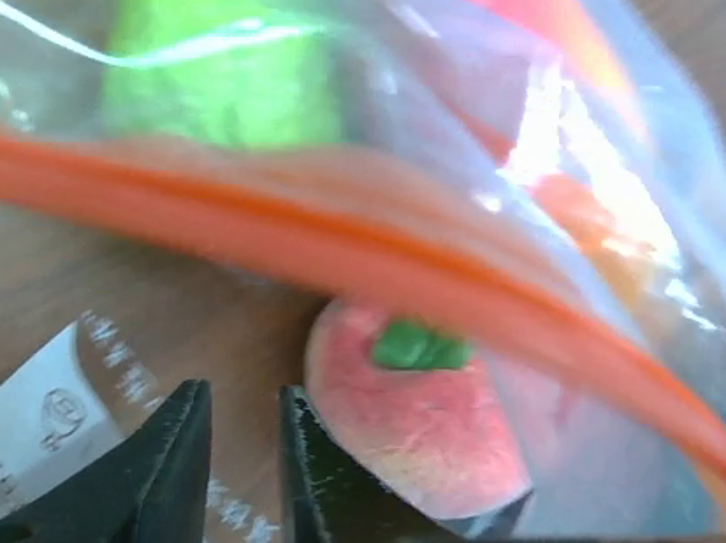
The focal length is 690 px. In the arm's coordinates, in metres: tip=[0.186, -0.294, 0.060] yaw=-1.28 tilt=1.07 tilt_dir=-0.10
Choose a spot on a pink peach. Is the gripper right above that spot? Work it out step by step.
Pink peach: at (412, 424)
Where the gripper would land: (146, 392)
Offset right in the image ≈ 0.060 m
Offset up in the image ≈ -0.009 m
Image right, in the arm's axes = (cos(yaw), sin(yaw)) = (cos(-1.28), sin(-1.28)) = (0.287, -0.958)
Image up, in the arm's axes = (-sin(yaw), cos(yaw)) = (0.958, 0.287)
Move = offset right * image right + offset up * image up = 0.060 * (0.287, -0.958) + (-0.009) * (0.958, 0.287) = (0.009, -0.060) m
New position = tip + move = (0.186, -0.294) + (0.009, -0.060) = (0.195, -0.354) m
Length of the move = sqrt(0.009^2 + (-0.060)^2) = 0.061 m
Lined up (within 0.02 m)? 0.061 >= 0.02, so no
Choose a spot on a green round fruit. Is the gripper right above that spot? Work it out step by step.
Green round fruit: at (217, 64)
Where the gripper would land: (146, 392)
Offset right in the image ≈ 0.003 m
Offset up in the image ≈ 0.084 m
Image right, in the arm's axes = (cos(yaw), sin(yaw)) = (cos(-1.28), sin(-1.28)) = (0.287, -0.958)
Image up, in the arm's axes = (-sin(yaw), cos(yaw)) = (0.958, 0.287)
Move = offset right * image right + offset up * image up = 0.003 * (0.287, -0.958) + 0.084 * (0.958, 0.287) = (0.081, 0.021) m
New position = tip + move = (0.186, -0.294) + (0.081, 0.021) = (0.267, -0.273) m
Length of the move = sqrt(0.081^2 + 0.021^2) = 0.084 m
Lined up (within 0.02 m)? 0.084 >= 0.02, so no
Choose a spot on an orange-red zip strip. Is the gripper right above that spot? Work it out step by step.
Orange-red zip strip: at (236, 224)
Where the gripper would land: (146, 392)
Offset right in the image ≈ 0.025 m
Offset up in the image ≈ 0.049 m
Image right, in the arm's axes = (cos(yaw), sin(yaw)) = (cos(-1.28), sin(-1.28)) = (0.287, -0.958)
Image up, in the arm's axes = (-sin(yaw), cos(yaw)) = (0.958, 0.287)
Move = offset right * image right + offset up * image up = 0.025 * (0.287, -0.958) + 0.049 * (0.958, 0.287) = (0.054, -0.010) m
New position = tip + move = (0.186, -0.294) + (0.054, -0.010) = (0.240, -0.304) m
Length of the move = sqrt(0.054^2 + (-0.010)^2) = 0.055 m
Lined up (within 0.02 m)? 0.055 >= 0.02, so no
